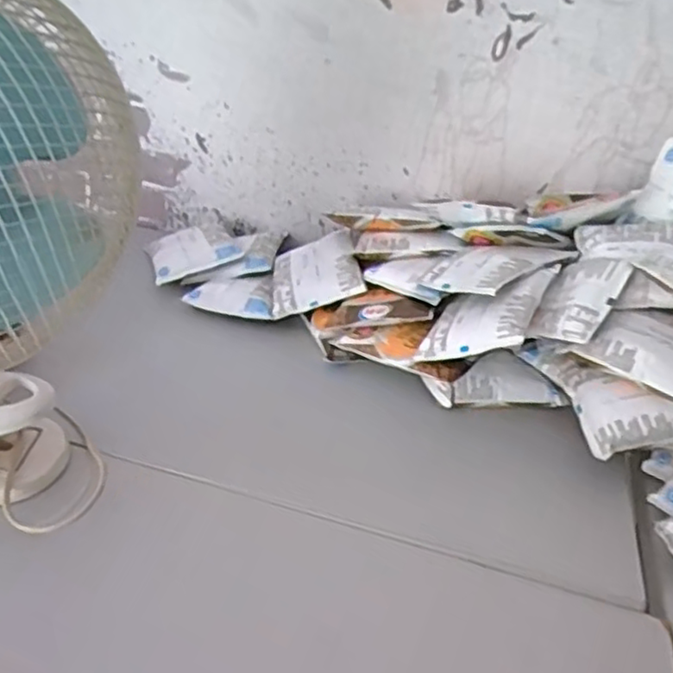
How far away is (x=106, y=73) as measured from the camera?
0.38 meters

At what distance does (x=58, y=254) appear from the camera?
346mm

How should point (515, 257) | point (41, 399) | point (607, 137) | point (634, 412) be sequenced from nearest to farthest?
point (41, 399) < point (634, 412) < point (515, 257) < point (607, 137)

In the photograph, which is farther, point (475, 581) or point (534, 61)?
point (534, 61)

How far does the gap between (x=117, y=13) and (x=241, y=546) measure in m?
0.60

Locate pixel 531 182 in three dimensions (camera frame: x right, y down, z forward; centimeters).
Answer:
(20.5, -16.2, 70.7)

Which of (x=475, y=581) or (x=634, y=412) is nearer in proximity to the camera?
(x=475, y=581)

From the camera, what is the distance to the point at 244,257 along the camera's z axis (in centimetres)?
72.3

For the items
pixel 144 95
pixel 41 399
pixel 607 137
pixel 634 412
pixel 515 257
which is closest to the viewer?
pixel 41 399

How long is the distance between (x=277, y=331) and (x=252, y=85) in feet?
0.92

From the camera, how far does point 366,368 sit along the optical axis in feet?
2.06

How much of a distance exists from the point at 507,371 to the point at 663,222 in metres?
0.19

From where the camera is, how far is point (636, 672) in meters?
0.40

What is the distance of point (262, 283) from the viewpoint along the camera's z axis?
708 mm

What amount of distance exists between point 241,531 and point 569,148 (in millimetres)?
498

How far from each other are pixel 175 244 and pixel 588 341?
459 mm

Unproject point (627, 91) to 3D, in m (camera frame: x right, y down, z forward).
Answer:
(0.279, -0.236, 0.644)

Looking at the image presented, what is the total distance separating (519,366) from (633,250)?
0.453 feet

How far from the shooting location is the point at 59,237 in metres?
0.34

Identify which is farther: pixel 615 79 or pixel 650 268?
pixel 615 79

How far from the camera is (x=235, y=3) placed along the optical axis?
0.69 meters

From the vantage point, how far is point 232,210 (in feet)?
2.71

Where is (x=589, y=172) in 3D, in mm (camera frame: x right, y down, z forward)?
(259, -168, 686)
